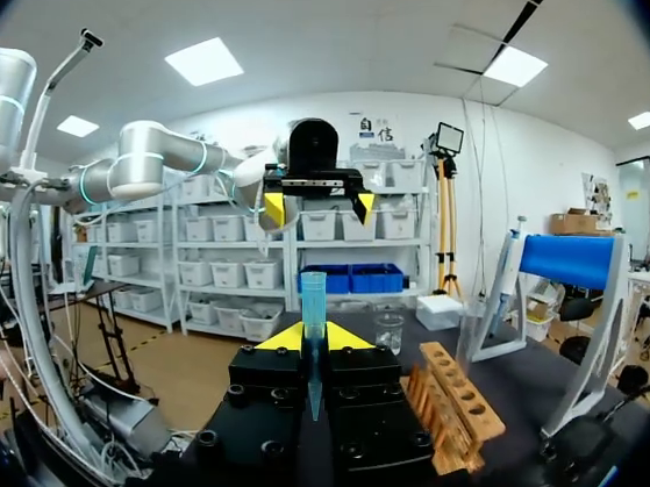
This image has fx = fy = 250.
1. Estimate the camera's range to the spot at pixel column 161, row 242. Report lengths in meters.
2.053 m
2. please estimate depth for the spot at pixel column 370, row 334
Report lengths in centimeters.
63.8 cm
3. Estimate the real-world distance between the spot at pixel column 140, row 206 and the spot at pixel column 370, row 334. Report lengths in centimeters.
279.3 cm
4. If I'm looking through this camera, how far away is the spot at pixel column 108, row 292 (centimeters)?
99.6 cm
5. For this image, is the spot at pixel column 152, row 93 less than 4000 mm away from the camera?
yes
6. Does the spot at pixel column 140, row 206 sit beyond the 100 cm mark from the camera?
yes
